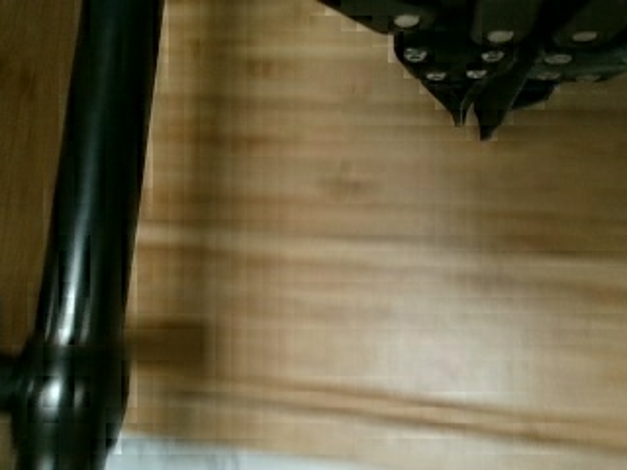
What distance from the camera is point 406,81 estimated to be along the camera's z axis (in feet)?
0.72

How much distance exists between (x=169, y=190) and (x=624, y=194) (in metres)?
0.16

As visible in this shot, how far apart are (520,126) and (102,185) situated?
0.447 ft

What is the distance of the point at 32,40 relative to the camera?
0.706ft

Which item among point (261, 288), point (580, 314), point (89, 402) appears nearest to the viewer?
point (89, 402)

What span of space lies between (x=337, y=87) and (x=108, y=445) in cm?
14.1

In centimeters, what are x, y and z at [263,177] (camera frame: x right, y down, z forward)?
(-1.9, -2.2, 22.9)

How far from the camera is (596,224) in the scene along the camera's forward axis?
19.6cm

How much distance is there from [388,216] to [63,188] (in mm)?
105

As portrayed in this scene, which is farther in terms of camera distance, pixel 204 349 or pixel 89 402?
pixel 204 349

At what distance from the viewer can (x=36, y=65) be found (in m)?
0.22

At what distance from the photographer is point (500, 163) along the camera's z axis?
0.21 metres

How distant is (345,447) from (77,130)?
0.13 m

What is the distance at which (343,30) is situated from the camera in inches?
8.91

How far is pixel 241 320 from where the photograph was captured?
0.738ft

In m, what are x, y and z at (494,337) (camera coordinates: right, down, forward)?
(0.061, 0.035, 0.201)

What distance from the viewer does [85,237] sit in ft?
0.54

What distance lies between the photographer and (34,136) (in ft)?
0.72

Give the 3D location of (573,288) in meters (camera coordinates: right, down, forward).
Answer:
(0.086, 0.018, 0.196)

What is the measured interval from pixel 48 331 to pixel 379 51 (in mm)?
144

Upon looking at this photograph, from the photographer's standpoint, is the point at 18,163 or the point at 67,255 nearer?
the point at 67,255

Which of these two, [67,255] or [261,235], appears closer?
[67,255]

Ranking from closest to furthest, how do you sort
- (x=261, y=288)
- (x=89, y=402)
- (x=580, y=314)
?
(x=89, y=402), (x=580, y=314), (x=261, y=288)
